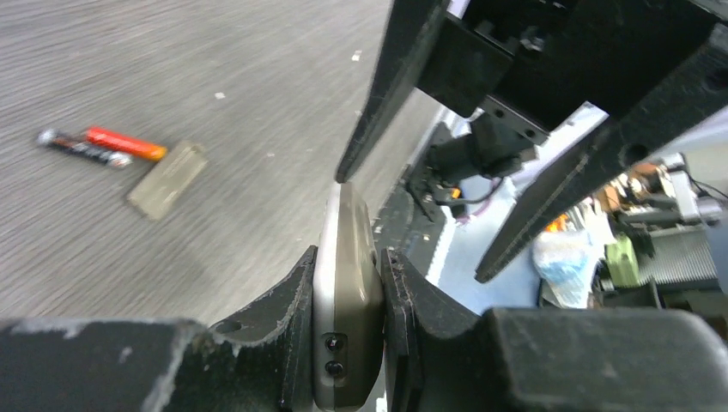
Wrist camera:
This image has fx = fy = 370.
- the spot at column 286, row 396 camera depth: 6.3 centimetres
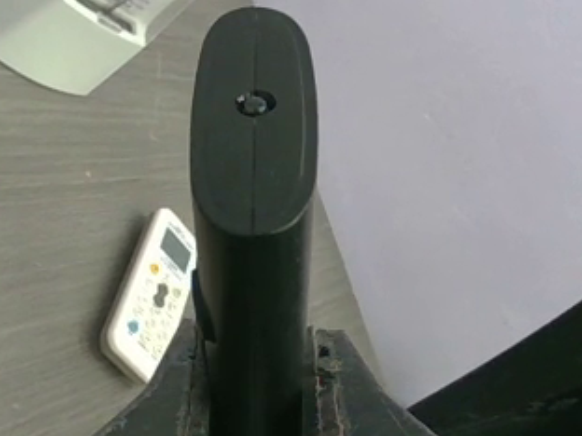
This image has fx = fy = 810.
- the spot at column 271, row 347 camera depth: 10.0 centimetres
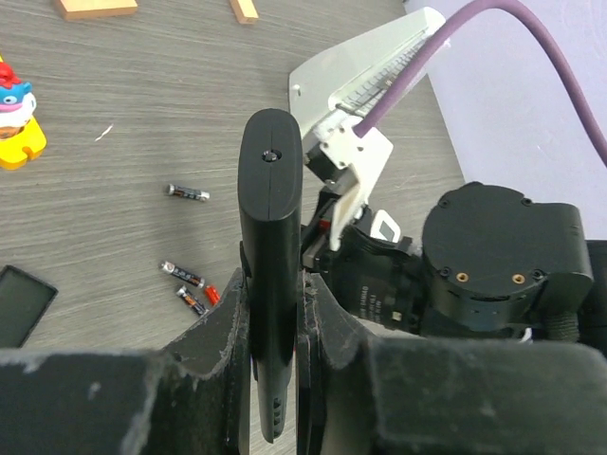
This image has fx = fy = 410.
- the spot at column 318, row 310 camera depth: 10.3 centimetres
